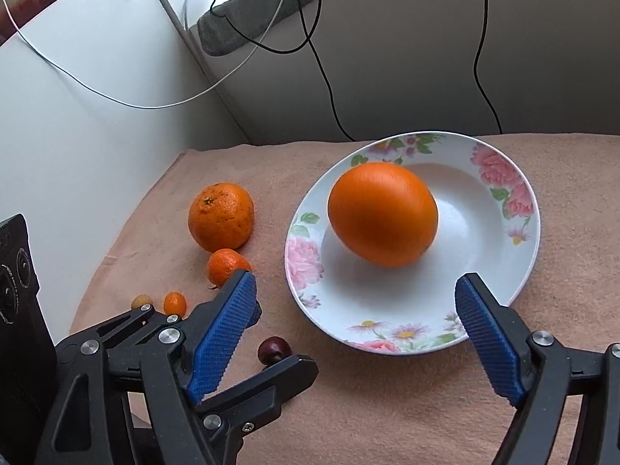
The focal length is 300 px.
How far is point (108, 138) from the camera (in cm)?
35.8
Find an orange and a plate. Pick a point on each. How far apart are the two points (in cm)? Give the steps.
Orange: pixel (384, 214), depth ≈ 17.0 cm
Plate: pixel (524, 248), depth ≈ 15.5 cm
Difference across the image ≈ 8.5 cm
Depth difference = 17.0 - 15.5 = 1.5 cm
Straight-line distance = √(difference across the image² + depth difference²) = √(8.5² + 1.5²) = 8.6 cm
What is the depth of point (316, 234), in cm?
23.0
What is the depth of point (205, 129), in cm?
54.0
